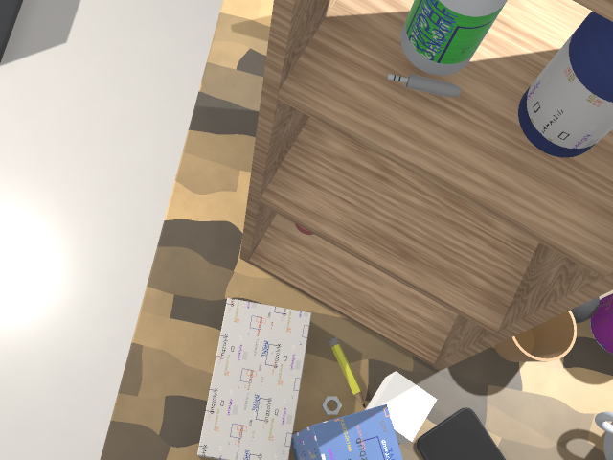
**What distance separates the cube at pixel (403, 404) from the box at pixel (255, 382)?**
About 15.9 cm.

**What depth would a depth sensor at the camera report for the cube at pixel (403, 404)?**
About 82.6 cm.

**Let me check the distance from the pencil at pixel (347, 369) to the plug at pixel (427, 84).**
About 44.4 cm.

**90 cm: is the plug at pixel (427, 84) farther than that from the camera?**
No.

